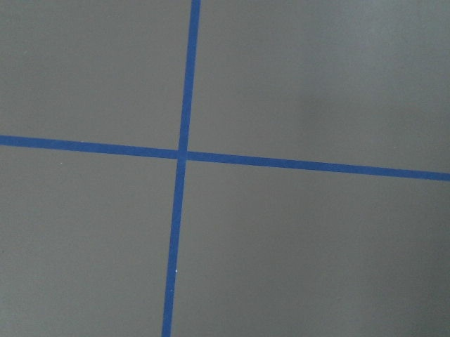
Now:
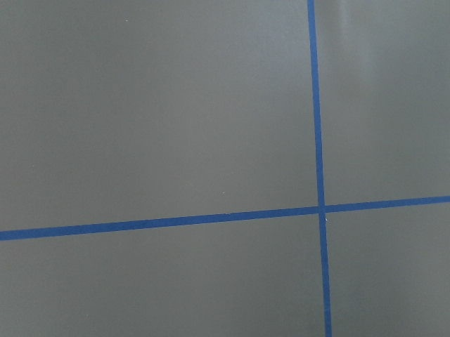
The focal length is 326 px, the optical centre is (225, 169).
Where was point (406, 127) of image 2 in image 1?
out of view
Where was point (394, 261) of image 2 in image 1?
out of view
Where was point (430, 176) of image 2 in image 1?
out of view
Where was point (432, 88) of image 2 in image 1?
out of view
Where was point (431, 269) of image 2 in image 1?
out of view
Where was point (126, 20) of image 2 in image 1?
out of view
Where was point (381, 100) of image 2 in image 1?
out of view
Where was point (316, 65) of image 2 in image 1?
out of view
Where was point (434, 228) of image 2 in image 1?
out of view
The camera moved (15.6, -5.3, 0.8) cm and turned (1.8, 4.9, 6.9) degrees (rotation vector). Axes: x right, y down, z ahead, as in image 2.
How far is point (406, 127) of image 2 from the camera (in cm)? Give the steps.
Same point in image 1: out of view, so can't triangulate
Depth by eye ≈ 49.5 cm
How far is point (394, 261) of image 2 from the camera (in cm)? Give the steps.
Same point in image 1: out of view, so can't triangulate
Depth by eye ≈ 48.4 cm
